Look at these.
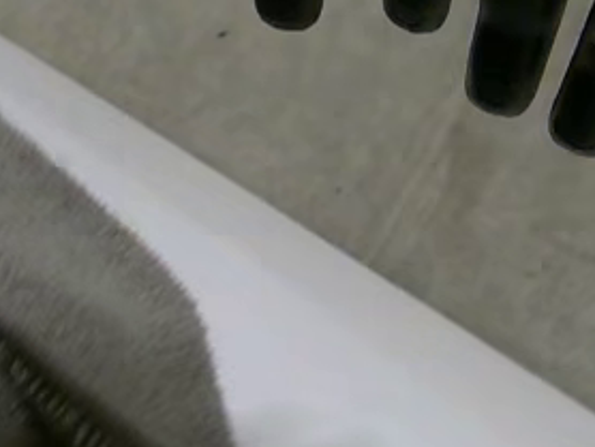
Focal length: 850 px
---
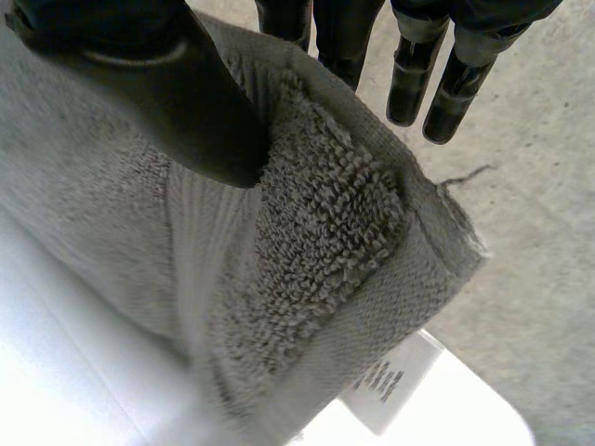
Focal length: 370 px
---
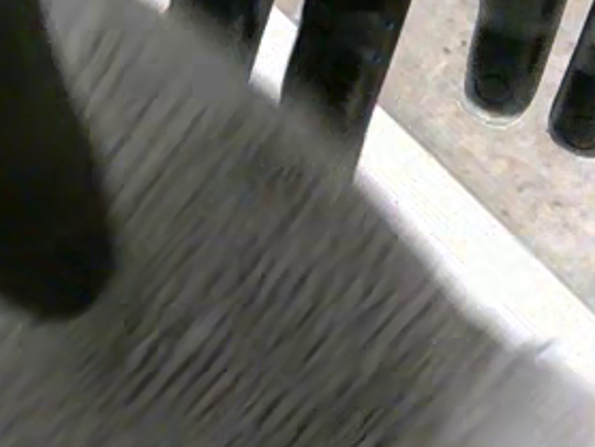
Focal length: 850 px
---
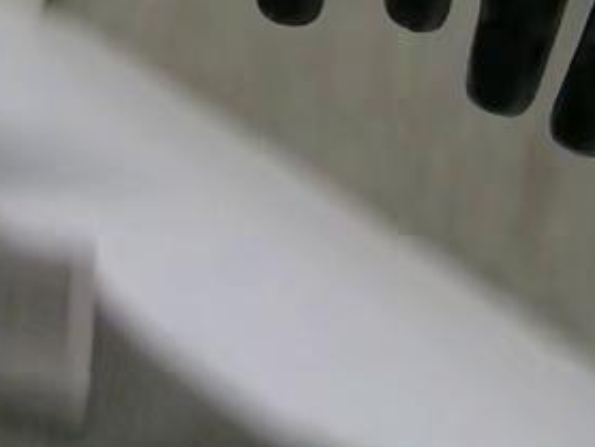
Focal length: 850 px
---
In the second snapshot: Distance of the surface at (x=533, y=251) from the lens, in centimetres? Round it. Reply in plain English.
61 centimeters, roughly.
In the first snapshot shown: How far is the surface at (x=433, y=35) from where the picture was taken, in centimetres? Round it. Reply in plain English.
That's 62 centimeters.
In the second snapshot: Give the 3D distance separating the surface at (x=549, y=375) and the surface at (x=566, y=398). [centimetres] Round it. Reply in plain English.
Estimated: 4 centimeters.
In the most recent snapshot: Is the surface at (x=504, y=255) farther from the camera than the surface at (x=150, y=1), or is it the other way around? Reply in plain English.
The farther one is the surface at (x=150, y=1).
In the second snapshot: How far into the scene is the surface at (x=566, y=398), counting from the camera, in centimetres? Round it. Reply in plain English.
About 61 centimeters.
